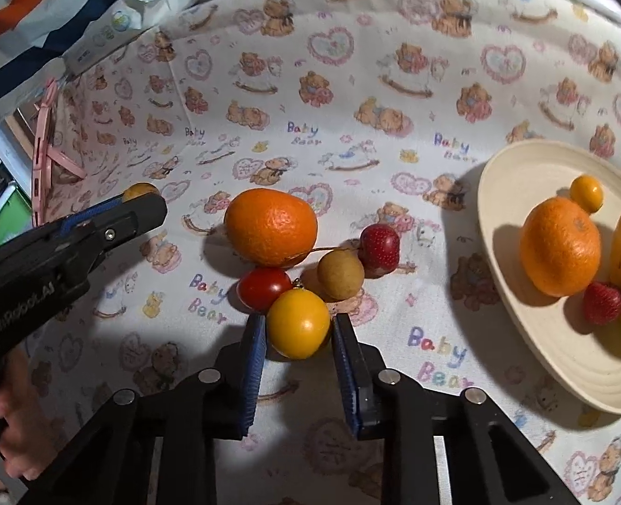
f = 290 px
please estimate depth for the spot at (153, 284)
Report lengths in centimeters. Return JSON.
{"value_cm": 17.7}
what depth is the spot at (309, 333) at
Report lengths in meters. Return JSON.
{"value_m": 0.116}
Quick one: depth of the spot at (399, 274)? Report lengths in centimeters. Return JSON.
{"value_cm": 15.0}
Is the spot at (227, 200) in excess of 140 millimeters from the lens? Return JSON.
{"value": true}
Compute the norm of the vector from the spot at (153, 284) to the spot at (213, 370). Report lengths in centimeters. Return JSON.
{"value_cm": 12.7}
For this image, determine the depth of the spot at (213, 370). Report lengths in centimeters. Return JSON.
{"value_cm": 7.8}
